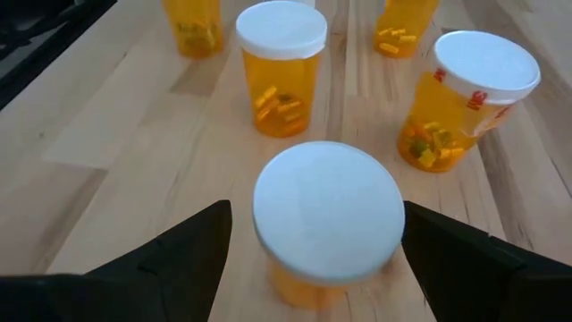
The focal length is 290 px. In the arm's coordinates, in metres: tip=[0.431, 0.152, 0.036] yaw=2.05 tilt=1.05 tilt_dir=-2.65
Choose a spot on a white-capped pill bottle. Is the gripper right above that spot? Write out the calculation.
White-capped pill bottle: pixel (326, 222)
Going straight down, the gripper lands at: (319, 211)
Error right in the image ≈ -0.001 m
Error up in the image ≈ -0.017 m
Image right, in the arm's axes = (cos(yaw), sin(yaw)) = (cos(2.05), sin(2.05)) = (-0.461, 0.887)
Image up, in the arm's axes = (-sin(yaw), cos(yaw)) = (-0.887, -0.461)
Move = error right · image right + error up · image up = -0.001 · (-0.461, 0.887) + (-0.017) · (-0.887, -0.461) = (0.016, 0.007) m
Target = tip + move = (0.431, 0.152) + (0.016, 0.007) = (0.447, 0.159) m
Distance to move = √(0.016² + 0.007²) = 0.017 m
Lined up (within 0.02 m)? 0.017 < 0.02, so yes
